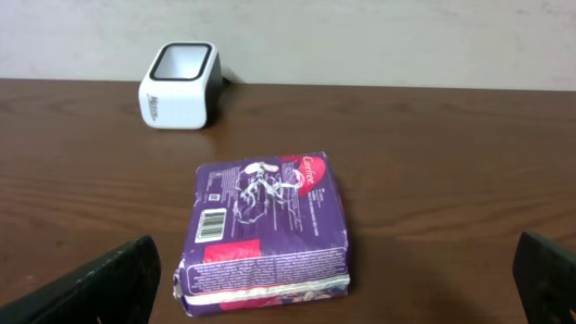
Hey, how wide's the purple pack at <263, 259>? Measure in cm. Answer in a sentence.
Width-wise, the purple pack at <263, 259> comes in at 10.7 cm.
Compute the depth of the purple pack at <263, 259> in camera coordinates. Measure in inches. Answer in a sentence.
The purple pack at <263, 259> is at a depth of 8.7 in.
